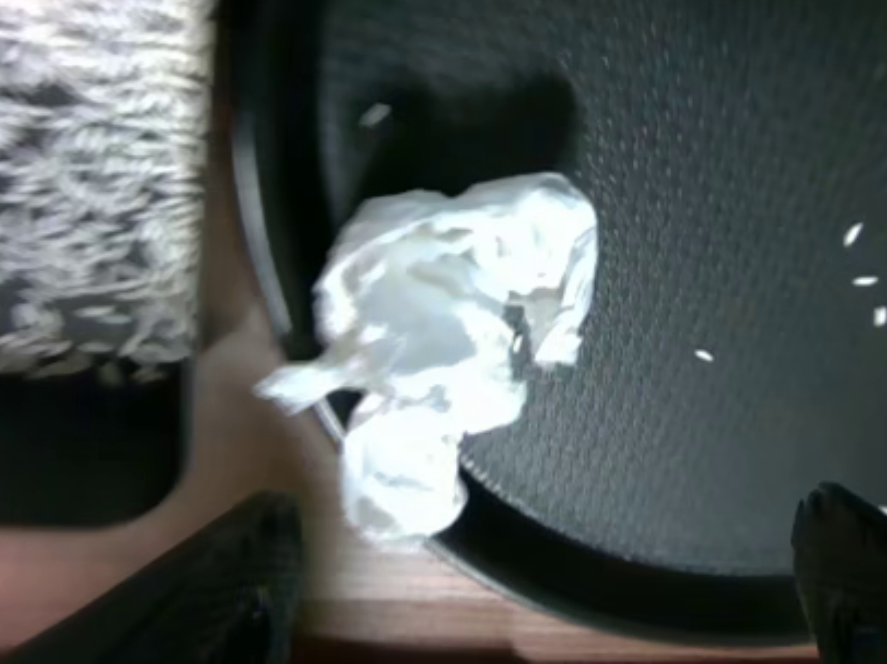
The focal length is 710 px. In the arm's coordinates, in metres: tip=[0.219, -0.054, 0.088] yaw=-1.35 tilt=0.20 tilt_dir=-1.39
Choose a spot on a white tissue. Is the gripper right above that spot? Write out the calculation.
White tissue: at (442, 258)
Going straight down, the gripper lands at: (484, 292)
Offset right in the picture ~ -0.008 m
Offset up in the picture ~ 0.008 m
Picture right, in the arm's axes = (cos(yaw), sin(yaw)) = (cos(-1.35), sin(-1.35)) = (0.219, -0.976)
Picture up, in the arm's axes = (-sin(yaw), cos(yaw)) = (0.976, 0.219)
Move = offset right * picture right + offset up * picture up = -0.008 * (0.219, -0.976) + 0.008 * (0.976, 0.219) = (0.006, 0.010) m
Target = tip + move = (0.219, -0.054) + (0.006, 0.010) = (0.225, -0.044) m
Length of the move = sqrt(0.006**2 + 0.010**2) = 0.012 m
Lined up (within 0.02 m)? 0.012 < 0.02, so yes
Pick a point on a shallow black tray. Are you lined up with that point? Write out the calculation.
Shallow black tray: at (781, 53)
Going straight down, the gripper lands at: (484, 292)
Offset right in the picture ~ 0.078 m
Offset up in the picture ~ 0.044 m
Picture right, in the arm's axes = (cos(yaw), sin(yaw)) = (cos(-1.35), sin(-1.35)) = (0.219, -0.976)
Picture up, in the arm's axes = (-sin(yaw), cos(yaw)) = (0.976, 0.219)
Move = offset right * picture right + offset up * picture up = 0.078 * (0.219, -0.976) + 0.044 * (0.976, 0.219) = (0.060, -0.066) m
Target = tip + move = (0.219, -0.054) + (0.060, -0.066) = (0.279, -0.120) m
Length of the move = sqrt(0.060**2 + (-0.066)**2) = 0.089 m
Lined up (within 0.02 m)? 0.089 >= 0.02, so no
